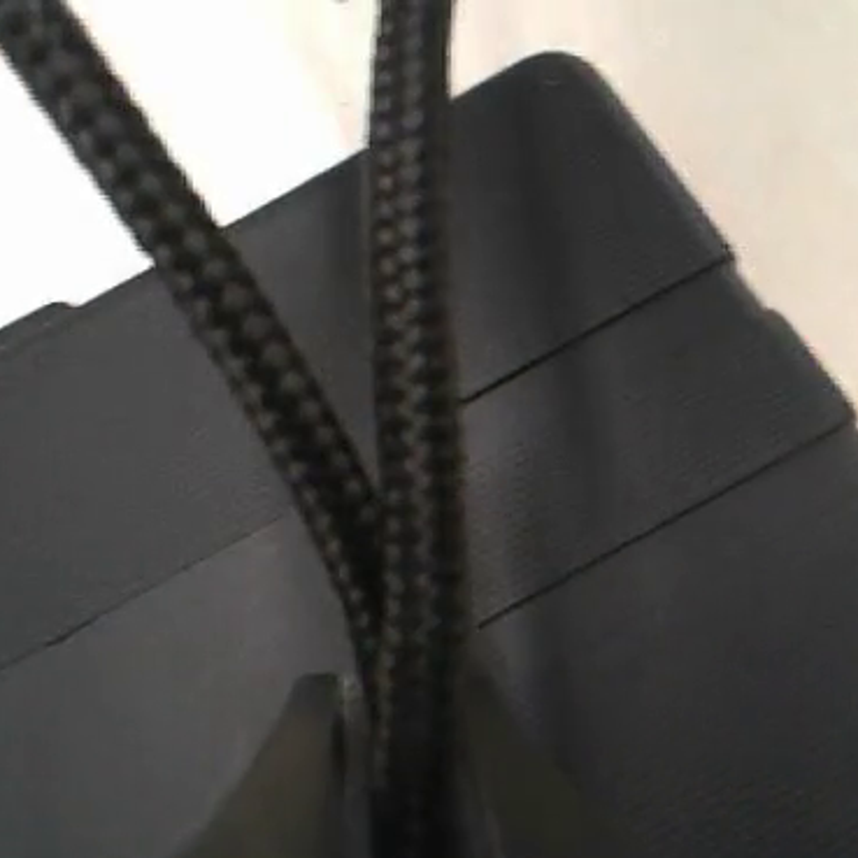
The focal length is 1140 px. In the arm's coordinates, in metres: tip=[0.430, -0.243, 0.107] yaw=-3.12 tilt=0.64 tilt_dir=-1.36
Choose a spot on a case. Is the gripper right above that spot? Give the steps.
Case: at (768, 701)
Going straight down, the gripper lands at: (458, 814)
Error right in the picture ~ 0.048 m
Error up in the picture ~ 0.017 m
Picture right, in the arm's axes = (cos(yaw), sin(yaw)) = (cos(-3.12), sin(-3.12)) = (-1.000, -0.022)
Picture up, in the arm's axes = (-sin(yaw), cos(yaw)) = (0.022, -1.000)
Move = error right * picture right + error up * picture up = 0.048 * (-1.000, -0.022) + 0.017 * (0.022, -1.000) = (-0.048, -0.018) m
Target = tip + move = (0.430, -0.243) + (-0.048, -0.018) = (0.382, -0.261) m
Distance to move = sqrt((-0.048)**2 + (-0.018)**2) = 0.051 m
Lined up (within 0.02 m)? 0.051 >= 0.02, so no
